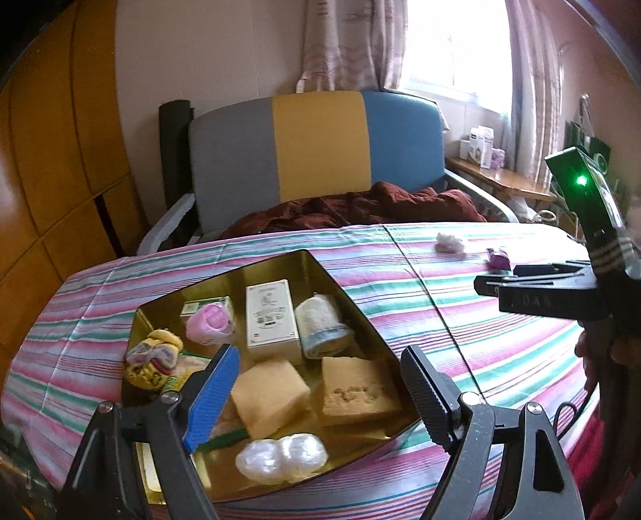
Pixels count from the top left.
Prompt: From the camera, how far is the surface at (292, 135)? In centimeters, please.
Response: ~84.7 cm.

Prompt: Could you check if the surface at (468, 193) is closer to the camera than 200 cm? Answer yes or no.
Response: Yes.

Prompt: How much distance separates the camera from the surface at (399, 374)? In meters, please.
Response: ~0.205 m.

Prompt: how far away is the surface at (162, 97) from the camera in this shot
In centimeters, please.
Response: ~81.0 cm.

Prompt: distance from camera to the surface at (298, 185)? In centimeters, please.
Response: ~93.7 cm.

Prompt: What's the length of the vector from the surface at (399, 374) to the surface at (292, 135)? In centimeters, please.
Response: ~93.9 cm.

